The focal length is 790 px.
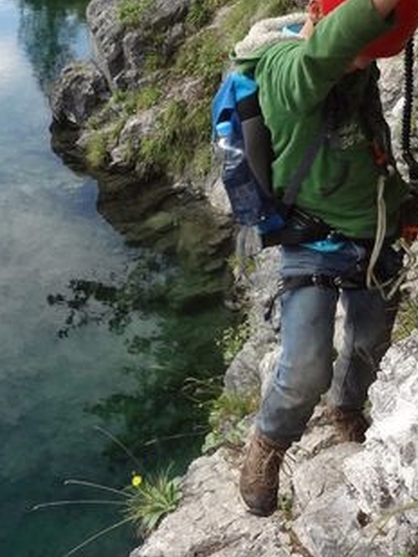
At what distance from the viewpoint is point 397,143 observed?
6900mm

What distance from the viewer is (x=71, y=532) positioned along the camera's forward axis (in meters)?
7.09

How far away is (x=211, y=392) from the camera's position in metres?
8.25

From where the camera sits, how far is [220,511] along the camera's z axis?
17.2ft

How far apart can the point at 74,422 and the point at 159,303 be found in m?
2.07

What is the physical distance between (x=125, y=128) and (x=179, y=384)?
5.28 metres

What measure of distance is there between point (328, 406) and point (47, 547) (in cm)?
321

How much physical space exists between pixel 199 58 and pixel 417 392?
915cm

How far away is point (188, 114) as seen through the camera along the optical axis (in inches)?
450

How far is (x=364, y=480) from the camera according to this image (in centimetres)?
376

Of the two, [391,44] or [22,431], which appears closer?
[391,44]

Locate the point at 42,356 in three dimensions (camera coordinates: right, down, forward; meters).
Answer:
(-1.89, 0.87, 8.96)

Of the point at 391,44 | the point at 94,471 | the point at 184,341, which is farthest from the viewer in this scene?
the point at 184,341

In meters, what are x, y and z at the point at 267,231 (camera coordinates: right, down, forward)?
(0.27, -0.23, 3.77)

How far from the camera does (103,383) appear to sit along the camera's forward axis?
335 inches

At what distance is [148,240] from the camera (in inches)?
422

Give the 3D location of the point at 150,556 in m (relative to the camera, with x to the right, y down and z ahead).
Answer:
(-0.39, 1.79, 5.35)

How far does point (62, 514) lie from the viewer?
7.23 metres

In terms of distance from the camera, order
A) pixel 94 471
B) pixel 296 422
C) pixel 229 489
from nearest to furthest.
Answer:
pixel 296 422 → pixel 229 489 → pixel 94 471

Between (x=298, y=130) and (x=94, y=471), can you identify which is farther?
(x=94, y=471)

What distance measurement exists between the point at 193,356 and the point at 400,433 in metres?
5.26

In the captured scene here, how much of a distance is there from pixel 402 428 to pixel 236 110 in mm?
1560

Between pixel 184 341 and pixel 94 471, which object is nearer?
pixel 94 471
